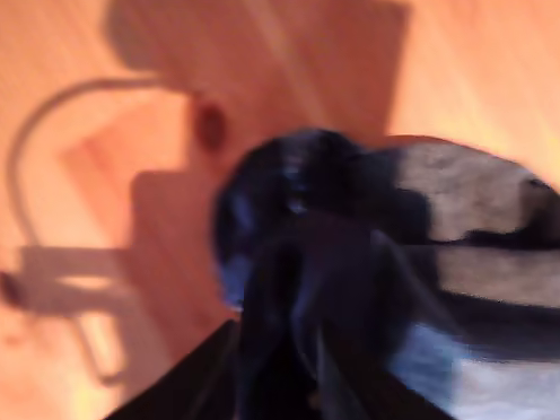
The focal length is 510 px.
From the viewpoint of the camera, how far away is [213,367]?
0.333ft

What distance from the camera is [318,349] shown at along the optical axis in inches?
4.71

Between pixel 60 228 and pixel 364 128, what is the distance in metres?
0.116

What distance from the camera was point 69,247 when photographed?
7.41 inches

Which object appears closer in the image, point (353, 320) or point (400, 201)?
point (353, 320)

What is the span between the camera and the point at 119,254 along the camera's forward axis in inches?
7.35

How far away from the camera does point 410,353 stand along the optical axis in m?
0.135

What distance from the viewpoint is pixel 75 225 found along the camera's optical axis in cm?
18.8

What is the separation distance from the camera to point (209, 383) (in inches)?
3.74

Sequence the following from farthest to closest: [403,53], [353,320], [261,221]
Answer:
[403,53] → [261,221] → [353,320]

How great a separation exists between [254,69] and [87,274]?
0.316 feet

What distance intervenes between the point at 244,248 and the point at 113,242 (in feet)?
0.192

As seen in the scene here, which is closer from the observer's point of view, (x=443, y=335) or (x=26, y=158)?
(x=443, y=335)

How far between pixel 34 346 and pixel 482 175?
16.9cm

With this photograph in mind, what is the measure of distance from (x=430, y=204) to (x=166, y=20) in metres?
0.110

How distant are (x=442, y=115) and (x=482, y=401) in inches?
3.62

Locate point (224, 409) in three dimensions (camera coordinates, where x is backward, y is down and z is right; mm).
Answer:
(-106, 42, -12)

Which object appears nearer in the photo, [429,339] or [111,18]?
[429,339]

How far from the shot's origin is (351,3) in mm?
178

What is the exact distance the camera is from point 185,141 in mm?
183

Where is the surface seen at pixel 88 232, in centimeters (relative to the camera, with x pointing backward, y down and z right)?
(-18.7, 0.8, -7.0)

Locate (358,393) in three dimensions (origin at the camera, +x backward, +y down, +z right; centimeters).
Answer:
(-9.2, 3.3, 1.4)

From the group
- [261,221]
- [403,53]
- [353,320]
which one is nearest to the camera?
[353,320]
